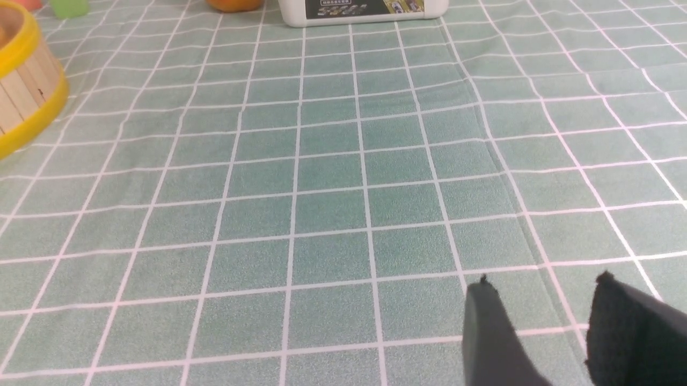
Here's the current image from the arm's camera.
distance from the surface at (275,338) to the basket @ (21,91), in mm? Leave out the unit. 319
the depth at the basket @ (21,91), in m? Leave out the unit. 0.399
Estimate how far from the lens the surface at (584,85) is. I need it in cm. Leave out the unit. 39.3
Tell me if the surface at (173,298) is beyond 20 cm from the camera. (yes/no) yes
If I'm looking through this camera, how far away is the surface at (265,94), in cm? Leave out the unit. 42.9
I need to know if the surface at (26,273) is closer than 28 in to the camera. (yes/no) yes
